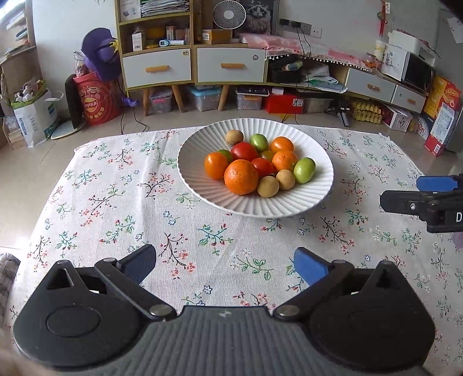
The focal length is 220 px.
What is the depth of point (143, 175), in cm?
30.4
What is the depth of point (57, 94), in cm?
99.0
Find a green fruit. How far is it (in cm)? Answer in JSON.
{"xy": [304, 170], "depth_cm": 25.0}
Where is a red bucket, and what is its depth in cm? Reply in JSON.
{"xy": [95, 101], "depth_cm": 100.0}
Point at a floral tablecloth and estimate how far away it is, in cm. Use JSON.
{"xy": [116, 202], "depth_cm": 27.0}
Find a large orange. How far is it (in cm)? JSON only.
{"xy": [241, 177], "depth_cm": 23.5}
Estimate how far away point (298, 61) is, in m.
0.939
